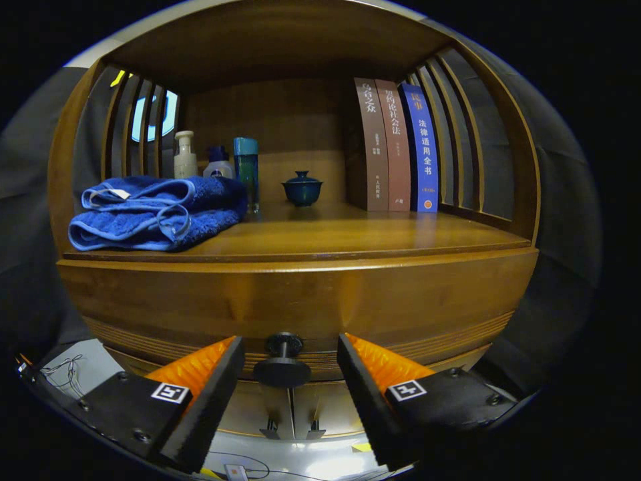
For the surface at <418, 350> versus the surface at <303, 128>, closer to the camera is the surface at <418, 350>.
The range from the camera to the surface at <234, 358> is 10.2 cm.
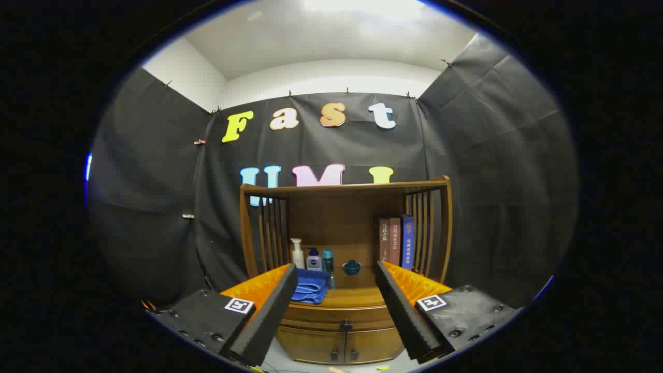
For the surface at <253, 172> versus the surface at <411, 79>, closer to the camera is the surface at <253, 172>.
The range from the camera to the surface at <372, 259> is 68.1 cm.
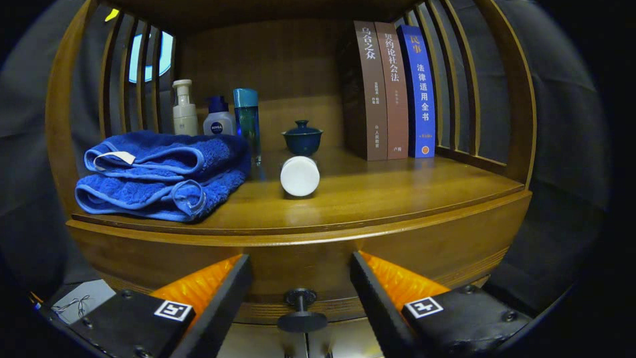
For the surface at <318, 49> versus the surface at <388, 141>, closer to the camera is the surface at <388, 141>.
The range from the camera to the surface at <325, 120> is 45.9 cm.
